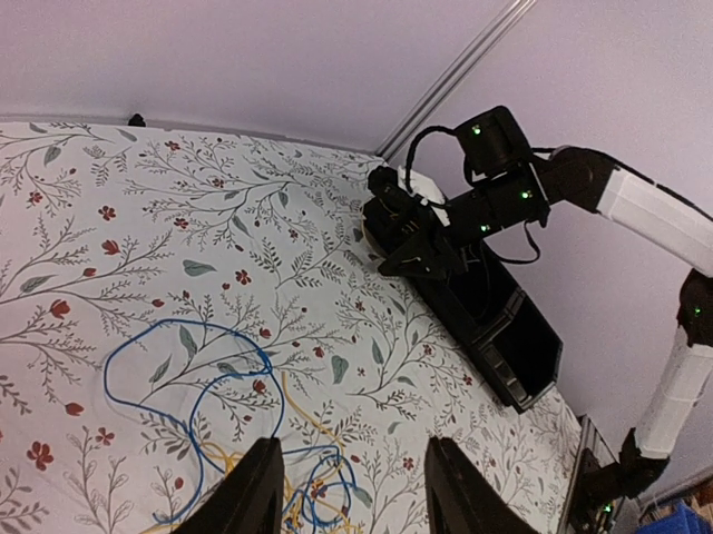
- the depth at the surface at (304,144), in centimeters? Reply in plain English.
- The distance between the lens and the surface at (304,144) is 65.4 cm.
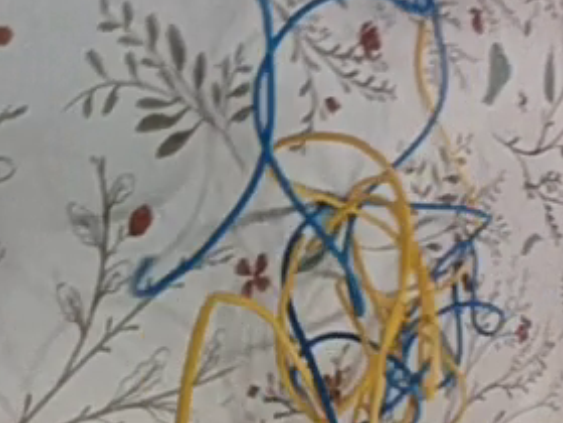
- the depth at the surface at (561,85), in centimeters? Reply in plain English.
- The distance between the lens and the surface at (561,85) is 33.4 cm.
